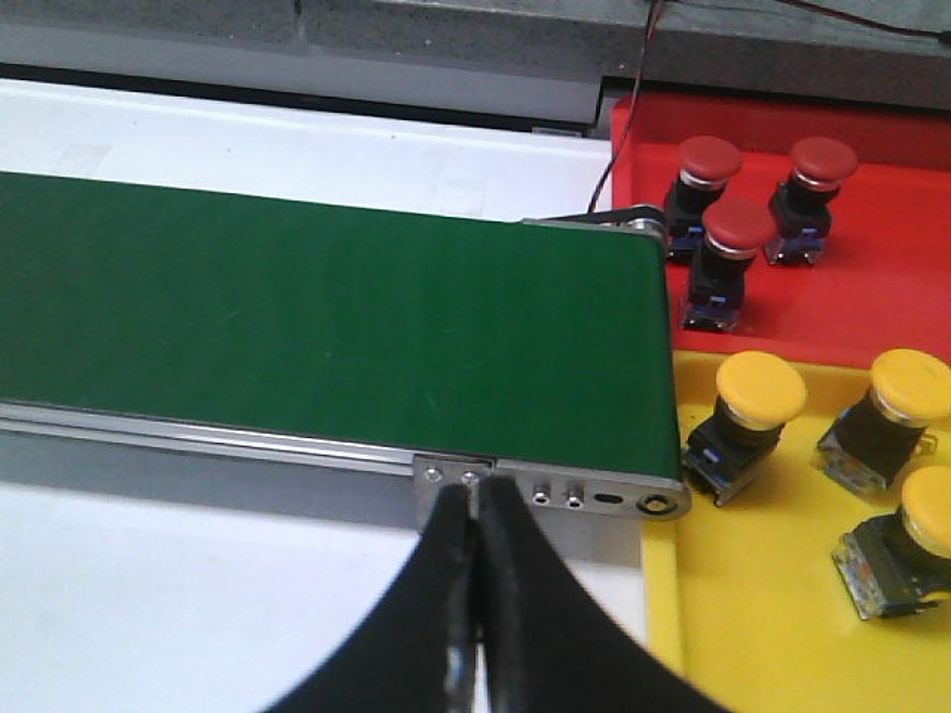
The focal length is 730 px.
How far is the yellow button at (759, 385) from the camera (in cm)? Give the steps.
Real size ≈ 3.6 cm
Endpoints: (731, 357), (791, 418)
Size in pixels = sqrt((791 - 731)^2 + (418 - 357)^2) = 86 px
Distance = focal length * real size / size in pixels = 730 * 3.6 / 86 = 30.6 cm
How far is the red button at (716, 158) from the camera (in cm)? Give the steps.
Real size ≈ 3.5 cm
Endpoints: (679, 158), (740, 158)
Size in pixels = 740 - 679 = 61 px
Distance = focal length * real size / size in pixels = 730 * 3.5 / 61 = 41.9 cm
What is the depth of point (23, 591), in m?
0.33
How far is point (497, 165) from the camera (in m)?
0.55
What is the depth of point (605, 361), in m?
0.33
